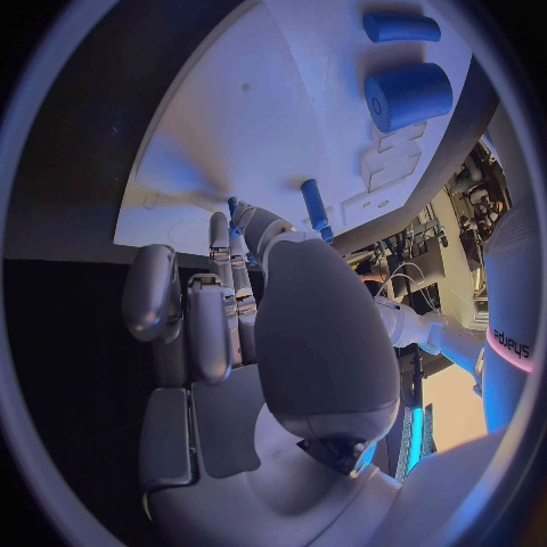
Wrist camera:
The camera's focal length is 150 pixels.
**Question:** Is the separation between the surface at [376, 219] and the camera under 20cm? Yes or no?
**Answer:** no

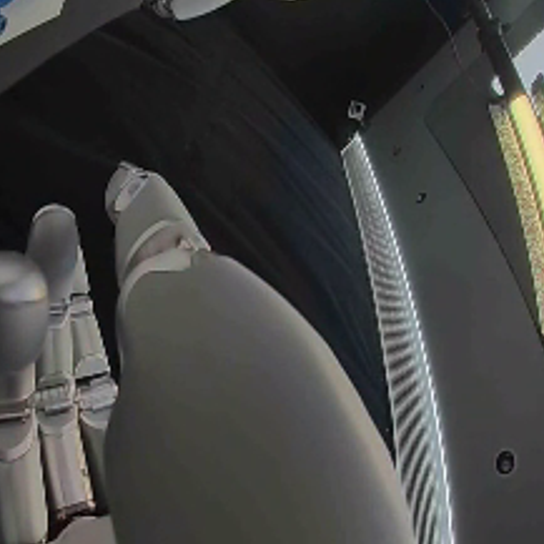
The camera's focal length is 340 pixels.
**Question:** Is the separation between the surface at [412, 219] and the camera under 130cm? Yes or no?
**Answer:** no

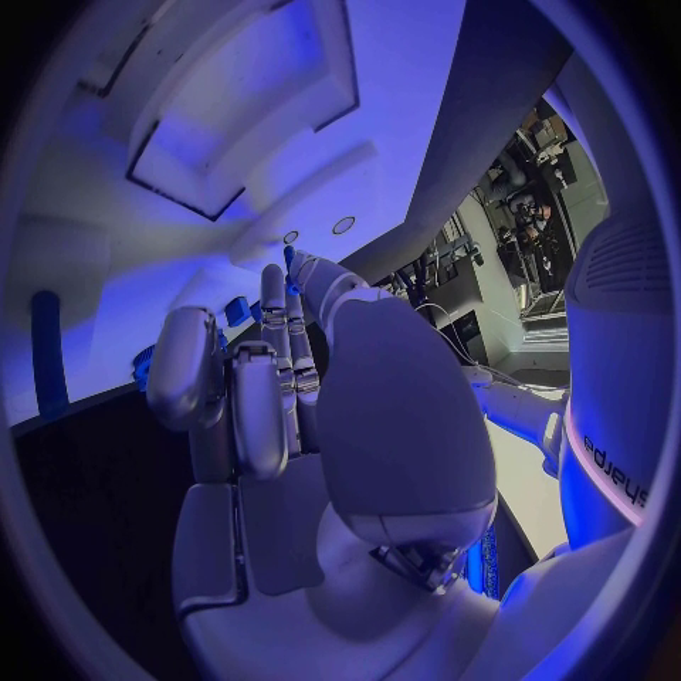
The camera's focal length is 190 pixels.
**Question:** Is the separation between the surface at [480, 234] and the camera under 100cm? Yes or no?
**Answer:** no

